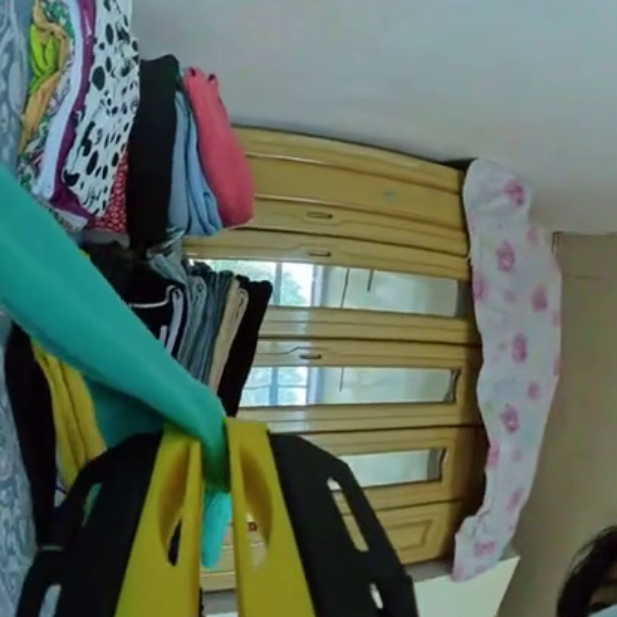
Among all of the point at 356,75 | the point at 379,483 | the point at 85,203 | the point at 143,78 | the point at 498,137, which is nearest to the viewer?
the point at 85,203

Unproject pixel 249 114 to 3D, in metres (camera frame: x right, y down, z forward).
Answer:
(-0.214, -0.840, 1.755)

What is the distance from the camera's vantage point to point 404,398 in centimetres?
228.1

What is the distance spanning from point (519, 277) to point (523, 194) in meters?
0.472

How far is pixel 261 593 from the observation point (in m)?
0.063

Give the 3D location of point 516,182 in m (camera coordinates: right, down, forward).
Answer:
(1.167, -0.754, 2.278)

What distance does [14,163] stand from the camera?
1.638ft

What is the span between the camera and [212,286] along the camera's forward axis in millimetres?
1151

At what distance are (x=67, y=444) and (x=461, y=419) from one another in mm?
2326

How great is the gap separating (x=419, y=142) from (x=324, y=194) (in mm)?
569

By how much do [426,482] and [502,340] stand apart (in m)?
0.934

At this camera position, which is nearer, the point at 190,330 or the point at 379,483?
the point at 190,330

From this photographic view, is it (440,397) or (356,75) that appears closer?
(356,75)

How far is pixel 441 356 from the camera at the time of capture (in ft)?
7.556

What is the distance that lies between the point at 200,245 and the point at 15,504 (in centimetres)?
146.9

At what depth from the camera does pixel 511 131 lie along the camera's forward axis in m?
1.737

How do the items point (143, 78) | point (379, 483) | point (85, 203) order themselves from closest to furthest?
point (85, 203) → point (143, 78) → point (379, 483)

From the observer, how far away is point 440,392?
7.718ft

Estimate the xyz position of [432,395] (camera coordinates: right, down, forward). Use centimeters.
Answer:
(71.5, 45.7, 234.0)

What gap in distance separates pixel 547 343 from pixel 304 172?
1.746 metres

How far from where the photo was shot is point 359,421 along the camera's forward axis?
7.144ft

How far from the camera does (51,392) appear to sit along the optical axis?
491 mm

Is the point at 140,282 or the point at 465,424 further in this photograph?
the point at 465,424
